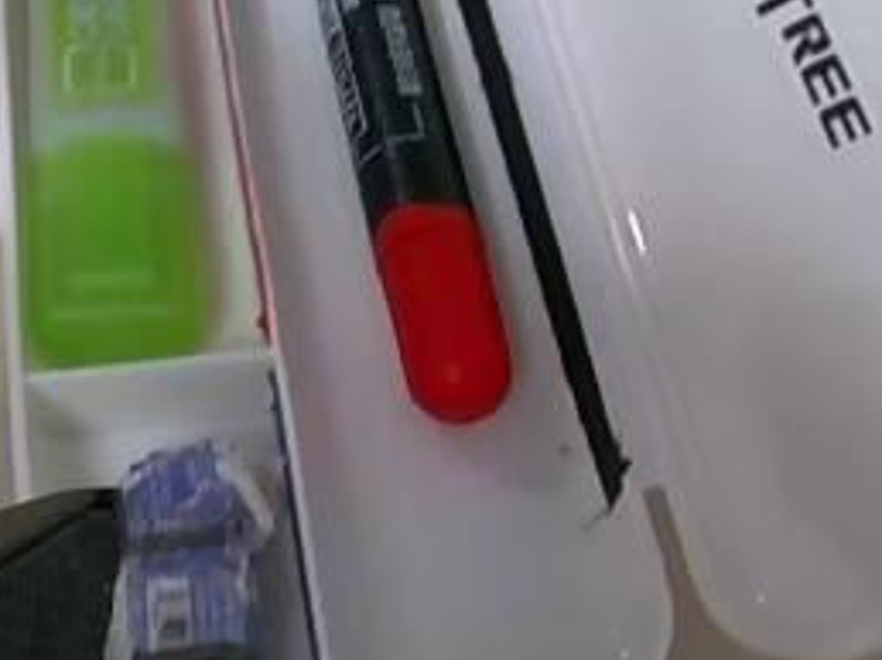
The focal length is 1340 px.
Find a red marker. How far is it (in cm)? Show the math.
Position in the image: (398, 155)
Endpoints: (351, 141), (450, 116)
Size in the image = sqrt((450 - 351)^2 + (141 - 116)^2) = 102 px
Actual size ≈ 1.7 cm
Distance = focal length * actual size / size in the image = 1340 * 1.7 / 102 = 22.3 cm
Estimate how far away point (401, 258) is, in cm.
21.0
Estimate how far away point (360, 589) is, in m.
0.198
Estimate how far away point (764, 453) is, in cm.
18.8
